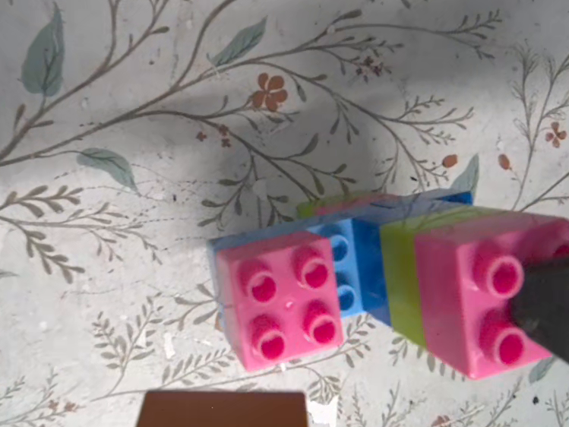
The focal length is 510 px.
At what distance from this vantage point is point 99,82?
0.654 ft

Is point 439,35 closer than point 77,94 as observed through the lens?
No

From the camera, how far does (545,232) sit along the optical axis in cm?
12.7

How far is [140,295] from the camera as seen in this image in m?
0.210

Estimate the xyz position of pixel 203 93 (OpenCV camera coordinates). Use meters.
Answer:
(-0.035, -0.047, 0.213)

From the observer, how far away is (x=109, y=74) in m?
0.200

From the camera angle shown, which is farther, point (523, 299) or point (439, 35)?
point (439, 35)

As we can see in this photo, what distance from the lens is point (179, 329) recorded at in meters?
0.217

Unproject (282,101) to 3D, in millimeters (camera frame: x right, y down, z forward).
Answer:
(-2, -45, 225)

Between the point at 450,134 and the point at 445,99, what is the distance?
0.016 m

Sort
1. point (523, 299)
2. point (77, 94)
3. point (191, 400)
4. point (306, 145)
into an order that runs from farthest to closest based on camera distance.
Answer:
point (306, 145)
point (77, 94)
point (523, 299)
point (191, 400)

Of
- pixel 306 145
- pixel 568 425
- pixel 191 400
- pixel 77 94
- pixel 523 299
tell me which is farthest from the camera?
pixel 568 425

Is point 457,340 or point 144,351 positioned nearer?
point 457,340

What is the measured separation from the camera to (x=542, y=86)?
26.9 centimetres

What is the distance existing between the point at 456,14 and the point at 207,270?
6.37 inches

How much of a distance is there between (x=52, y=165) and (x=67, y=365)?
0.077 m

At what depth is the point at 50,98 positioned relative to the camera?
0.636 feet

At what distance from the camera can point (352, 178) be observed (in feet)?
0.784

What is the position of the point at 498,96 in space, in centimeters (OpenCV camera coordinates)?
(10.4, -5.4, 26.1)

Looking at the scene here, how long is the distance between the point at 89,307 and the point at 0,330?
0.034 meters

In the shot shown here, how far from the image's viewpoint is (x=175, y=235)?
0.213 m

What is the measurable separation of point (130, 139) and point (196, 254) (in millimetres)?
52

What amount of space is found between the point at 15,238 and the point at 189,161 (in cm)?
7.4
